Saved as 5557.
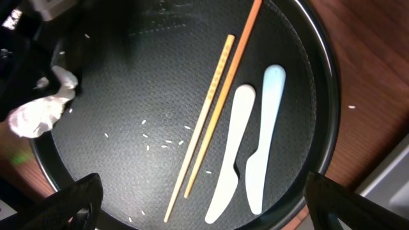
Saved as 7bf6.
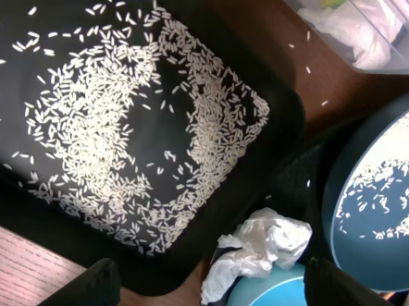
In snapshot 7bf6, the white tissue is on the right.
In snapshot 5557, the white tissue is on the left.
